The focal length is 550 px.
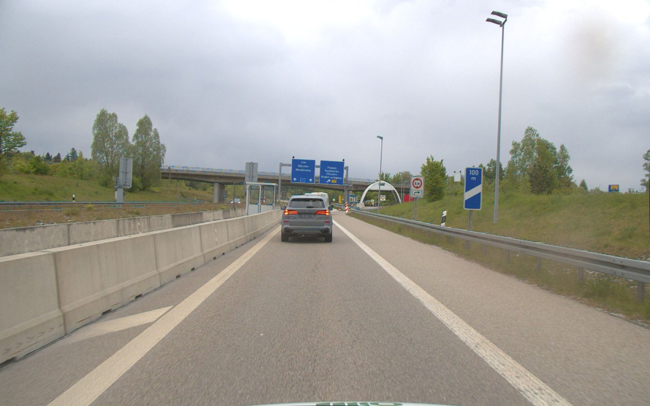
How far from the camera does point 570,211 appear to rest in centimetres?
2514

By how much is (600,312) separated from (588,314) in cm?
25

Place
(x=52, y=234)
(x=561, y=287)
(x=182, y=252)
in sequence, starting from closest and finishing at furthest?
(x=561, y=287) < (x=182, y=252) < (x=52, y=234)

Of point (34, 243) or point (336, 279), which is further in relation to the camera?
point (34, 243)

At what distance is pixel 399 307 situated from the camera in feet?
26.6

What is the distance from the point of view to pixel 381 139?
251 feet

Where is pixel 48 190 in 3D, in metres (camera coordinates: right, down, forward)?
(-28.88, -0.86, 55.93)

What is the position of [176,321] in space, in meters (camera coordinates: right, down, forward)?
(-1.94, 1.47, 6.90)

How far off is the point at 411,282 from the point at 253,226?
12627 mm

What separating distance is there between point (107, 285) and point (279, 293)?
283cm

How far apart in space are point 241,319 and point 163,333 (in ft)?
3.73

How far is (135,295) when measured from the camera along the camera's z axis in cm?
818

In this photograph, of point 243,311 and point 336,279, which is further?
point 336,279

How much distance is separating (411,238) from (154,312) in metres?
17.6

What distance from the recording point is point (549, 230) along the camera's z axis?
22.4 meters

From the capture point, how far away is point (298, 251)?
16731 millimetres

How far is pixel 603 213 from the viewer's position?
22009 mm

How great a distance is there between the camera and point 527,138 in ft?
205

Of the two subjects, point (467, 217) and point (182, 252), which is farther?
point (467, 217)

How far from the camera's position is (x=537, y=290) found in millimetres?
10033

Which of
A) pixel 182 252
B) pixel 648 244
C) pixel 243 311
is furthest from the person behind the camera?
pixel 648 244

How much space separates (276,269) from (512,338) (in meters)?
7.04

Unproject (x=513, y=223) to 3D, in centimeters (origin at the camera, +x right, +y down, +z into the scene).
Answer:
(891, 109, 2662)
